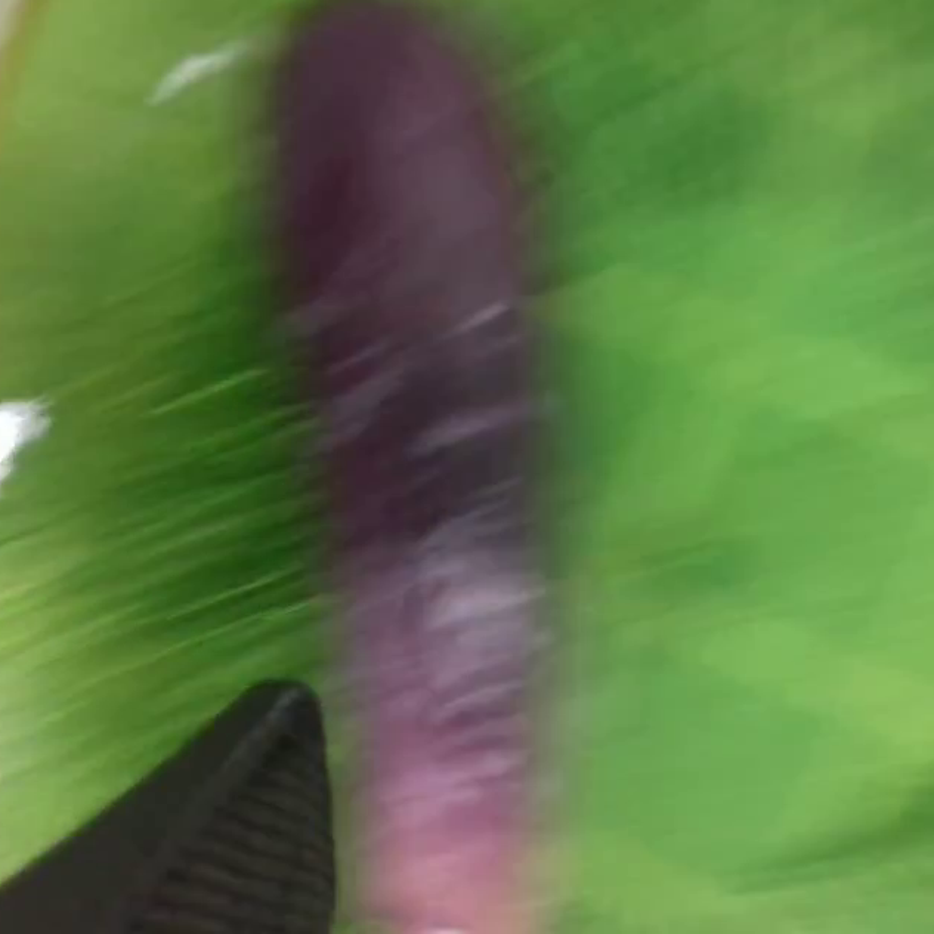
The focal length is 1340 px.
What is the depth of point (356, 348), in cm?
16.8
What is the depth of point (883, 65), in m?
0.19
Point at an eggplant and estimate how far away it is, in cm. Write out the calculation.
Pixel: (410, 389)
Endpoints: (319, 467), (540, 454)
Apparent size = √((540 − 319)² + (467 − 454)²) = 221 px
Actual size ≈ 2.8 cm
Depth = focal length × actual size ÷ apparent size = 1340 × 2.8 ÷ 221 = 17.0 cm
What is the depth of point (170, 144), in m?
0.20
